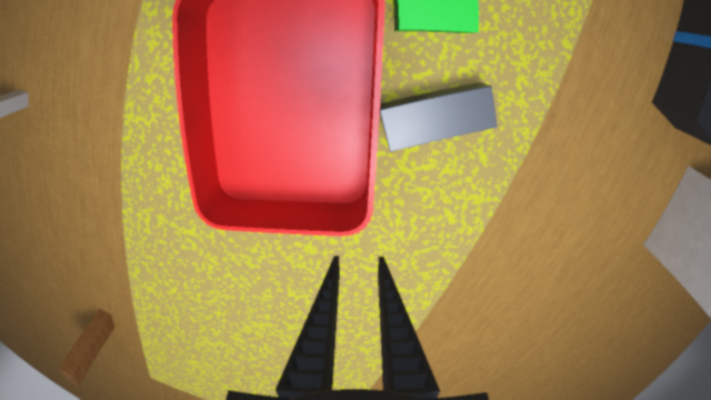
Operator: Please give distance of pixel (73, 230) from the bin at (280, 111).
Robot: Around 171 centimeters.
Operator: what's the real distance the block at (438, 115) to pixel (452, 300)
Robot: I get 125 centimeters.
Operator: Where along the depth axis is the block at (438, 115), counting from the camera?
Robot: 31 centimeters, roughly.
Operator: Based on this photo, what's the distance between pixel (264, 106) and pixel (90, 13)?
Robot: That's roughly 120 centimeters.
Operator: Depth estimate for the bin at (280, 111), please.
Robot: The depth is 34 centimeters.
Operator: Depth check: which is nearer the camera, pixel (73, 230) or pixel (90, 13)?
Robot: pixel (90, 13)
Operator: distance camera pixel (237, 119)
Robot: Roughly 35 centimeters from the viewpoint.
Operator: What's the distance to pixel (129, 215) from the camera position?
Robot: 41 centimeters.
